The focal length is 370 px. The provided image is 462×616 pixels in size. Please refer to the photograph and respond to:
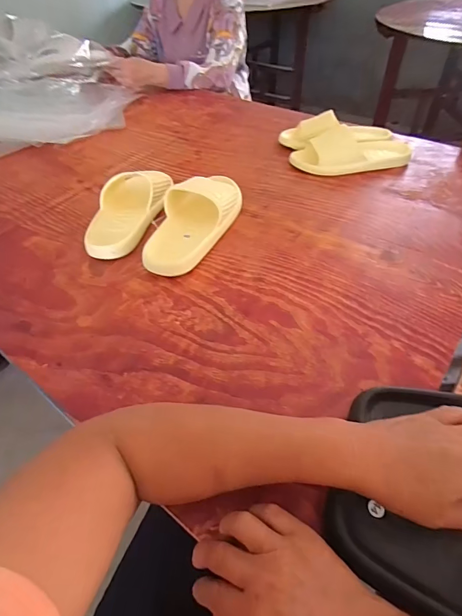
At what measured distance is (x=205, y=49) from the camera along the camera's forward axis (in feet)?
4.258

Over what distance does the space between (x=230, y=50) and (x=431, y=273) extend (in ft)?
3.658

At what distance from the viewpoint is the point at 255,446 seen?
292 mm

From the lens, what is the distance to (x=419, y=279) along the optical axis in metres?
0.515

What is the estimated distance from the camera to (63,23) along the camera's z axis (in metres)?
1.825

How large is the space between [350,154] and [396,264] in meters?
0.319

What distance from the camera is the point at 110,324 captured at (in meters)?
0.480

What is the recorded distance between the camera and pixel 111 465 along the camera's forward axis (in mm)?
270

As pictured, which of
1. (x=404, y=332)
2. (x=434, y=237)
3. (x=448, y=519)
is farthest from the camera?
(x=434, y=237)

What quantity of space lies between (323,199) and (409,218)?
14.9 centimetres

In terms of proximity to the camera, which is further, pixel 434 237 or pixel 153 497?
pixel 434 237

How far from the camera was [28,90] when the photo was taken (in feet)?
4.248

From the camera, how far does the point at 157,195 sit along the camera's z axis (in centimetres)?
65.1

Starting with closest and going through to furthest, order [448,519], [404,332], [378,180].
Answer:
1. [448,519]
2. [404,332]
3. [378,180]

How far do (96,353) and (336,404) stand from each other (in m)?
0.286

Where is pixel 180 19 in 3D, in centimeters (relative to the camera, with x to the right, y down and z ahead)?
(-18.1, -104.4, 132.4)

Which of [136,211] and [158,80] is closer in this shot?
[136,211]

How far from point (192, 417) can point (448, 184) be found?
693mm

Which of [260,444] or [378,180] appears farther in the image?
[378,180]

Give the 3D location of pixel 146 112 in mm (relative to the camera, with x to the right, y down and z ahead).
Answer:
(-245, -570, 1064)

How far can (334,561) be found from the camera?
0.854 ft

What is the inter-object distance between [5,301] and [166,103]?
878 millimetres

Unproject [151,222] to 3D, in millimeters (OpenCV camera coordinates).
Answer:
(-132, -142, 606)
